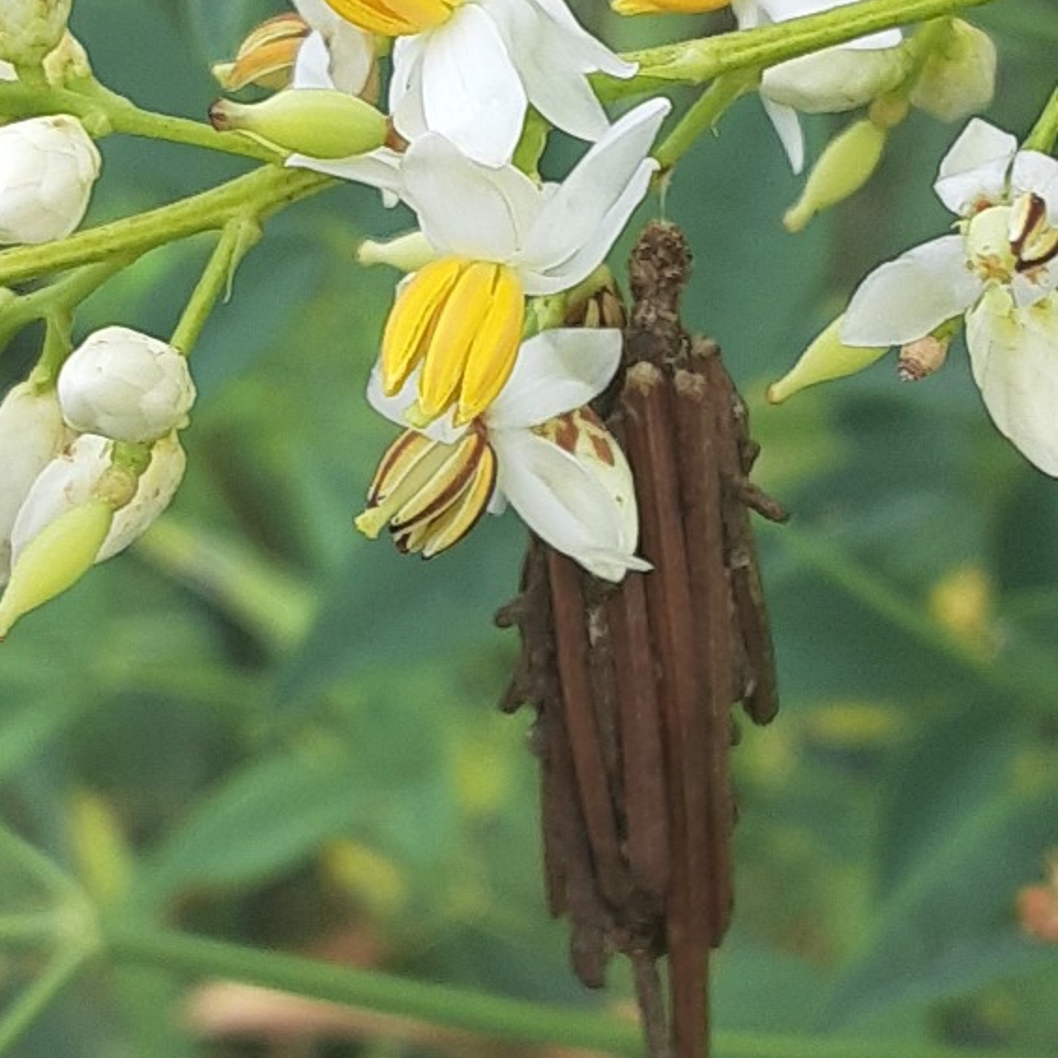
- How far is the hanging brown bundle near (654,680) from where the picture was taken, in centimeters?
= 9.7
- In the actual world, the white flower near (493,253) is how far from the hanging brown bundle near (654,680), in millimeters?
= 15
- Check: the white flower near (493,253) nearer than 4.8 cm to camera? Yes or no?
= no
